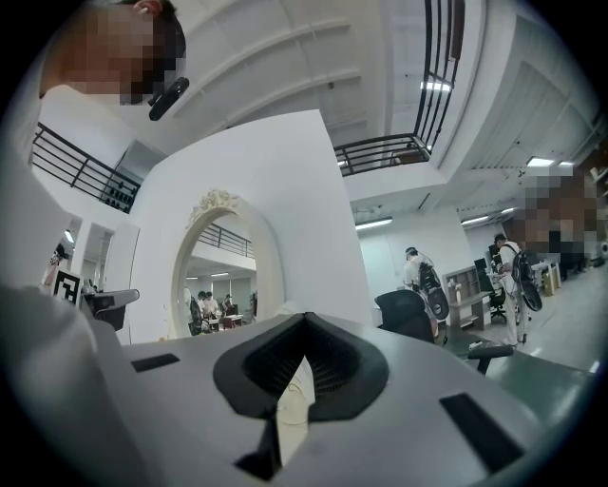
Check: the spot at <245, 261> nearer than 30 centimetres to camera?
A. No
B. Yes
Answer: A.
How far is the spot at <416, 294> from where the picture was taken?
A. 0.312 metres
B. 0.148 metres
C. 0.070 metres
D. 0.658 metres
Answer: D.
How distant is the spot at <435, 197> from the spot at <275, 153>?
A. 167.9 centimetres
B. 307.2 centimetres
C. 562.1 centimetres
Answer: B.
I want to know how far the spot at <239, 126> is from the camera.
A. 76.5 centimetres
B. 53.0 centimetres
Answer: A.
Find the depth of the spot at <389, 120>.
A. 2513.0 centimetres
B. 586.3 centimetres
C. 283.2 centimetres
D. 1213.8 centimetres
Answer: C.
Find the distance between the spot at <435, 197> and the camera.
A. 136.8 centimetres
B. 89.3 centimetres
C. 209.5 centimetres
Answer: C.
